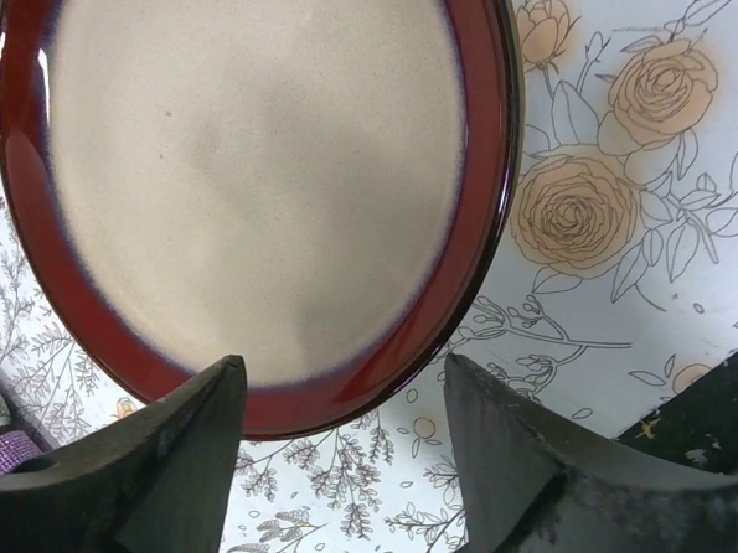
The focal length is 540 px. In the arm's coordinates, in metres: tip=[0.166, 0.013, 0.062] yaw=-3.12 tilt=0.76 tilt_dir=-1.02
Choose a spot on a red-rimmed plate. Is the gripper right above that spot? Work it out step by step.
Red-rimmed plate: pixel (300, 408)
Where the gripper would land: (376, 345)
Offset right in the image ≈ -0.026 m
Offset up in the image ≈ -0.024 m
Image right, in the arm's axes = (cos(yaw), sin(yaw)) = (cos(-3.12), sin(-3.12)) = (-1.000, -0.022)
Image up, in the arm's axes = (-sin(yaw), cos(yaw)) = (0.022, -1.000)
Move = offset right × image right + offset up × image up = -0.026 × (-1.000, -0.022) + (-0.024) × (0.022, -1.000) = (0.025, 0.025) m
New position = tip + move = (0.166, 0.013) + (0.025, 0.025) = (0.191, 0.038) m
Distance to move = √(0.025² + 0.025²) = 0.035 m
Lined up (within 0.02 m)? 0.035 ≥ 0.02, so no
